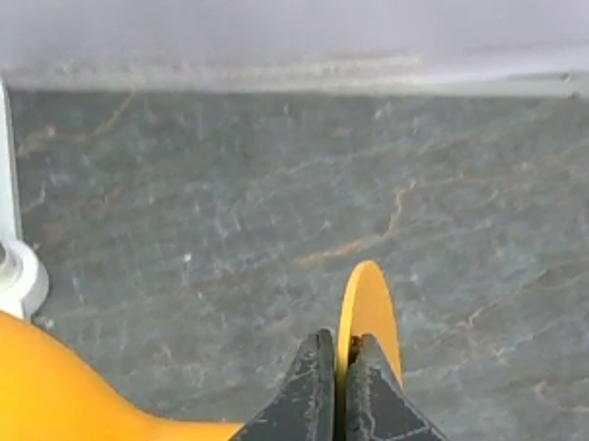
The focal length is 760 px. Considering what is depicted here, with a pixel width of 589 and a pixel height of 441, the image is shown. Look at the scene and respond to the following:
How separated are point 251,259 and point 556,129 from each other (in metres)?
0.293

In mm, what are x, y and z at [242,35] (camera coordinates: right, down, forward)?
(-41, -148, 629)

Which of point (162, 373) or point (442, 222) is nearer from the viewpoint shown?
point (162, 373)

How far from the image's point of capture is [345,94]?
0.661 m

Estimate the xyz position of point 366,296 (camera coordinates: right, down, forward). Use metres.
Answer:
(0.016, 0.016, 0.162)

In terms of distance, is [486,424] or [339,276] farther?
[339,276]

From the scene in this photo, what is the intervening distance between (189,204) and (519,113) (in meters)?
0.296

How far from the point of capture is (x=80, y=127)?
62.9 cm

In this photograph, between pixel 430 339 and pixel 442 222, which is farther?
pixel 442 222

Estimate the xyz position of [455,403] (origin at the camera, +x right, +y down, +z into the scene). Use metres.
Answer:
(0.112, 0.127, 0.515)

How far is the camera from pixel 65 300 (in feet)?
1.795

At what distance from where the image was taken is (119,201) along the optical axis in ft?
1.945

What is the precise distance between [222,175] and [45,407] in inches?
17.90

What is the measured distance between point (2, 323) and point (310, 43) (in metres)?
0.502

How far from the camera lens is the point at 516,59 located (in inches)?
26.66

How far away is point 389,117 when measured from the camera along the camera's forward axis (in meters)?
0.650

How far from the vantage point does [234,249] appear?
57.5 centimetres

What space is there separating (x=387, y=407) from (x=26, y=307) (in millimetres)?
467

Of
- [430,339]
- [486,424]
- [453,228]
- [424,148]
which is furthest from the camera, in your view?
[424,148]

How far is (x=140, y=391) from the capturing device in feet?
1.681

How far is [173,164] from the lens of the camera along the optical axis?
2.014 ft

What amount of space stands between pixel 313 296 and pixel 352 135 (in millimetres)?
155

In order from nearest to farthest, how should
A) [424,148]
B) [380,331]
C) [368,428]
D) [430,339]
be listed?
[368,428] → [380,331] → [430,339] → [424,148]
